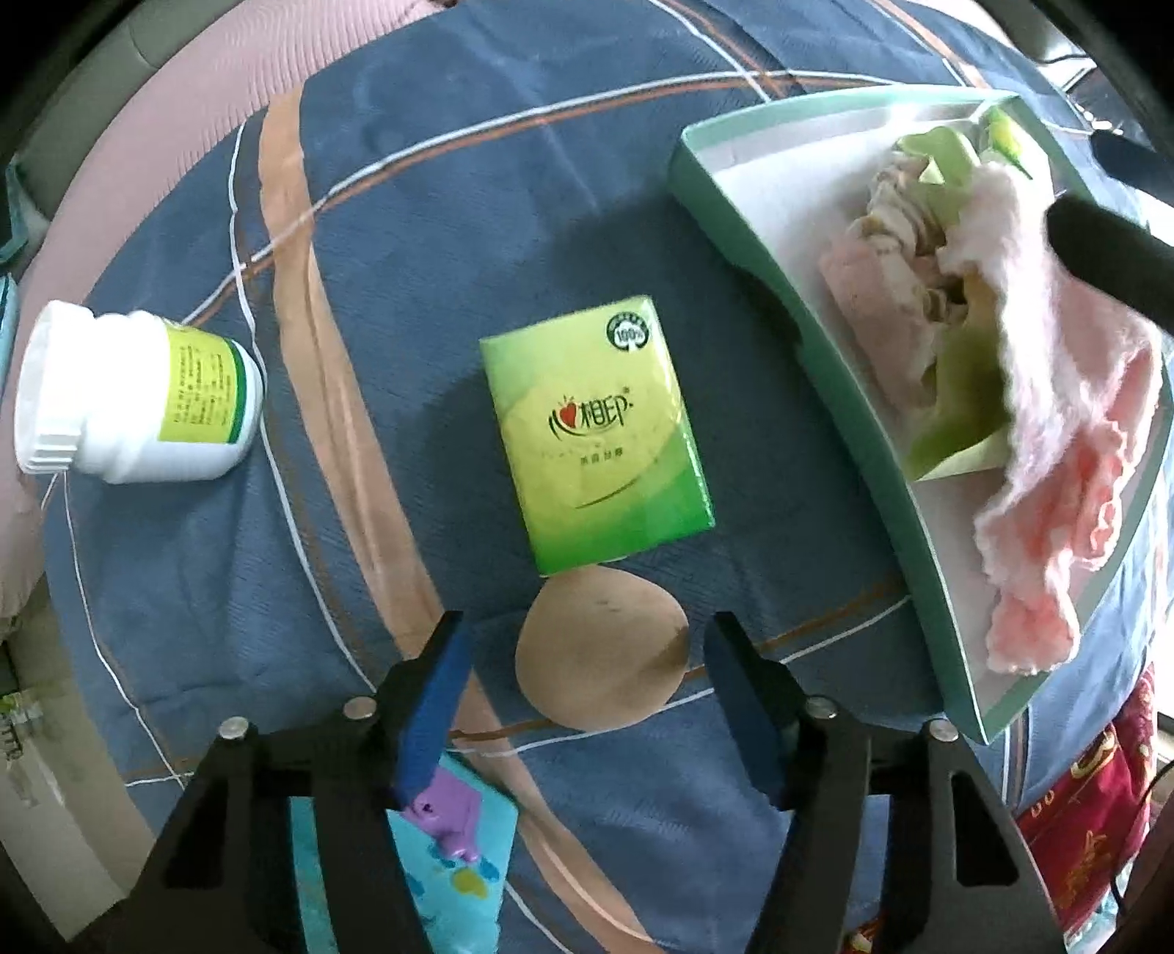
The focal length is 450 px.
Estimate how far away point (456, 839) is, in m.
0.102
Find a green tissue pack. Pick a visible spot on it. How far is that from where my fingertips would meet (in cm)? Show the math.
Where the fingertips would meet: pixel (584, 622), depth ≈ 13.1 cm
Green tissue pack: pixel (593, 434), depth ≈ 10.8 cm
Forward = object depth − fingertip depth = 10.8 − 13.1 = -2.3 cm
Right of the fingertips ≈ 0.2 cm
Down from the fingertips ≈ -5.2 cm
Total distance = √(forward² + right² + down²) = √((-2.3)² + 0.2² + (-5.2)²) = 5.7 cm
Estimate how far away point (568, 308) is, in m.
0.128
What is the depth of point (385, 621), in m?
0.136
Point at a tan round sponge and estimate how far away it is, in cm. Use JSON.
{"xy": [602, 650], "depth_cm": 11.7}
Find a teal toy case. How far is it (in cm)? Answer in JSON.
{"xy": [441, 867], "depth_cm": 8.8}
